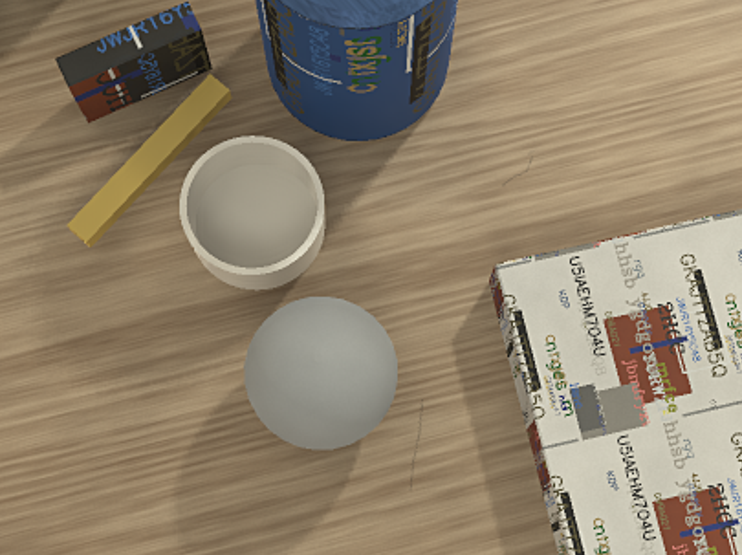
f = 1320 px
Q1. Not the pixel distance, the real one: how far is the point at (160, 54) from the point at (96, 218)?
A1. 2.7 in

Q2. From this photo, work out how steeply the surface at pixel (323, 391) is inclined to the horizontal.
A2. 24°

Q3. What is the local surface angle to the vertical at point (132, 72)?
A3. 0°

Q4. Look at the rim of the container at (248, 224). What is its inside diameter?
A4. 2.0 in

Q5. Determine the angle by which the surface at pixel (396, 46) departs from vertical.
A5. 0°

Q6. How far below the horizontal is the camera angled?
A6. 75°

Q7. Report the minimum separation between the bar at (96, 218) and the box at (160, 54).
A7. 0.2 in

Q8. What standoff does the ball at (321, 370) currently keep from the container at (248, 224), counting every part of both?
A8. 0.6 in

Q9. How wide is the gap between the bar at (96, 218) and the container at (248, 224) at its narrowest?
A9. 0.6 in

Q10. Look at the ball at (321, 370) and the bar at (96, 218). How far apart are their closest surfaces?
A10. 3.2 in

